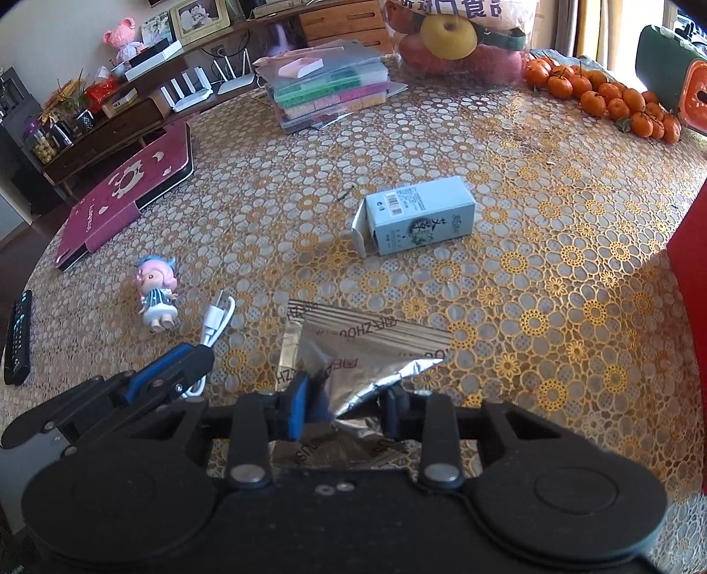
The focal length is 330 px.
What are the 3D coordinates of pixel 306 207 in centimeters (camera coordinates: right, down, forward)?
(-3.3, -8.0, 27.1)

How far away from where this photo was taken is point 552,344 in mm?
171

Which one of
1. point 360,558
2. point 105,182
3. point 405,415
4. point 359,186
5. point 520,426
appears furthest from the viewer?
point 105,182

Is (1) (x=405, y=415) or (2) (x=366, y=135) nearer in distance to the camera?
(1) (x=405, y=415)

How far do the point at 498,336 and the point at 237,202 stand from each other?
257 mm

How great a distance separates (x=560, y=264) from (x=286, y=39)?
1.584 m

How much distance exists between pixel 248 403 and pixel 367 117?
0.345m

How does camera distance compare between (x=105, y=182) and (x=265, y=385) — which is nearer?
(x=265, y=385)

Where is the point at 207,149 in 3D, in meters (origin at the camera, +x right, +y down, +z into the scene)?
(-0.184, -0.202, 0.377)

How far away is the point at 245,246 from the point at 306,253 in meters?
0.059

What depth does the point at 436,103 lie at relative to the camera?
0.324 meters

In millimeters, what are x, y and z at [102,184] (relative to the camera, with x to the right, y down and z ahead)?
(-392, -189, 398)

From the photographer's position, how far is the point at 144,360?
229 millimetres

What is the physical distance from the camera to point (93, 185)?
1.628 metres

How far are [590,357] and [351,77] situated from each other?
34.6 centimetres

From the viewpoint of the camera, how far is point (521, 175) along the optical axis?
0.798ft

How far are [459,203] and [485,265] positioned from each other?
0.149 ft

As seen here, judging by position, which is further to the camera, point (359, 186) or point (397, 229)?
point (359, 186)

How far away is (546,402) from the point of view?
0.511 ft

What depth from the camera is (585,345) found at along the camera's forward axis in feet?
0.540

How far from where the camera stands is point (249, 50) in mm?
1297

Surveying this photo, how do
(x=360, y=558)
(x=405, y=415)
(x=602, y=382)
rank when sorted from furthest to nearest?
(x=602, y=382) → (x=405, y=415) → (x=360, y=558)

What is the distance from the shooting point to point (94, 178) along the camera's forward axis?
1.678 metres
